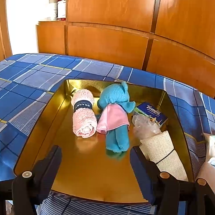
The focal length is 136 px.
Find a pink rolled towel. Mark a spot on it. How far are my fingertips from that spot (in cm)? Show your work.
Where the fingertips would meet: at (95, 147), depth ≈ 13.1 cm
Pink rolled towel: at (83, 117), depth ≈ 25.1 cm
Ahead = object depth - fingertip depth = 25.1 - 13.1 = 12.0 cm
Right of the fingertips ≈ -2.1 cm
Down from the fingertips ≈ -2.4 cm
Distance = sqrt(ahead^2 + right^2 + down^2) = sqrt(12.0^2 + (-2.1)^2 + (-2.4)^2) = 12.4 cm
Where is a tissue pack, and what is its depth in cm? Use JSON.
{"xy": [150, 110], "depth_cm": 29.1}
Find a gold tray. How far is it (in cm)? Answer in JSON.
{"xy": [87, 169], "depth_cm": 22.0}
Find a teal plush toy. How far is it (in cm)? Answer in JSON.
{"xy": [116, 116], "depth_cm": 25.3}
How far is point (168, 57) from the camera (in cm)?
45.2
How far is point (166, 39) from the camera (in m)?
0.41
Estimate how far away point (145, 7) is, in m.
0.36
